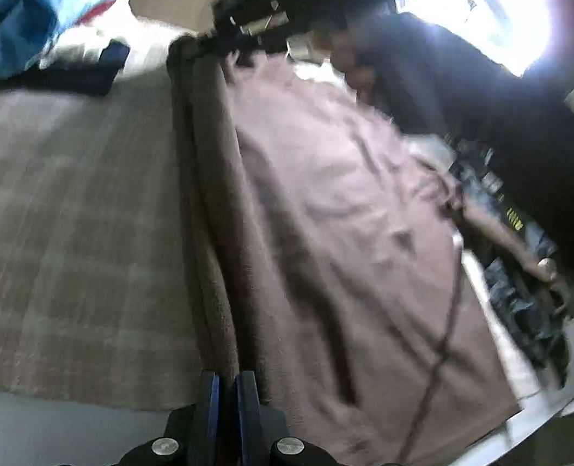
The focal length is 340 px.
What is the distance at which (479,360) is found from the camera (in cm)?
34.0

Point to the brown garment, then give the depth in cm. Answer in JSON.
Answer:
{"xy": [343, 227], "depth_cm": 31.2}

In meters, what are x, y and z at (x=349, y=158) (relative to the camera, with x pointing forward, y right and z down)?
(0.415, 0.081, -0.095)

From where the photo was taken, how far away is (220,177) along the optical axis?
8.66 inches

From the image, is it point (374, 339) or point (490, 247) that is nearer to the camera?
point (374, 339)

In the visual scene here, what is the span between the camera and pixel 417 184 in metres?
0.52

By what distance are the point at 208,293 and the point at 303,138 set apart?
0.26 metres

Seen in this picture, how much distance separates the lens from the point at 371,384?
0.22m

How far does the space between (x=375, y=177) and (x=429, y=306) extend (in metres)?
0.18

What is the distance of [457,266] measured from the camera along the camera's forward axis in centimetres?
44.9

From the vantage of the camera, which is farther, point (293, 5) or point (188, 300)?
point (293, 5)

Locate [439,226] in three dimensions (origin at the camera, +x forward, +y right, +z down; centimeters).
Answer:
(48.6, 23.8, -1.8)

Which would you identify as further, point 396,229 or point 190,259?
point 396,229

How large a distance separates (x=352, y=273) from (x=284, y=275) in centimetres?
7.0

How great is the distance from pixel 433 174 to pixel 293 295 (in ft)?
1.54

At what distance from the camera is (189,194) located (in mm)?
221

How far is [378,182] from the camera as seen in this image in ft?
1.39

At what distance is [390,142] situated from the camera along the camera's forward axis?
554 millimetres
